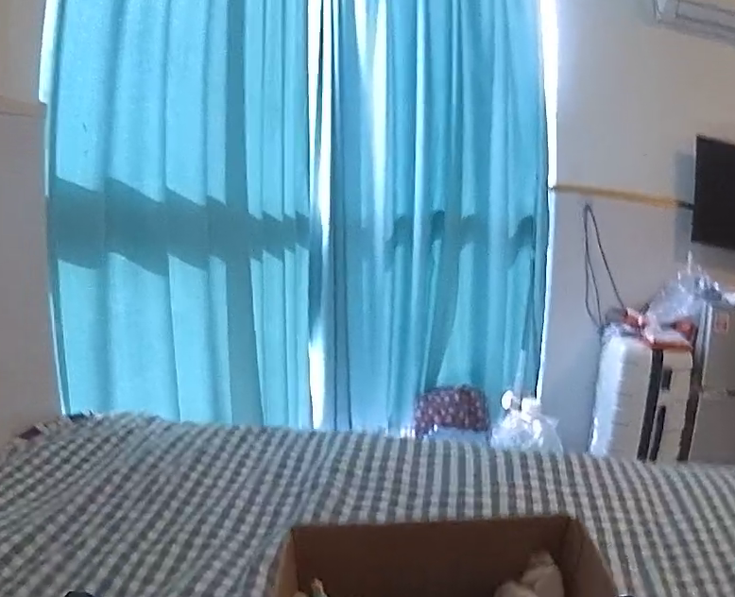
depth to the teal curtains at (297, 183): 2089 millimeters.
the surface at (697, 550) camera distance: 481 millimeters.
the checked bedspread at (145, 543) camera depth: 507 millimeters.
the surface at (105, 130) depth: 1015 millimeters.
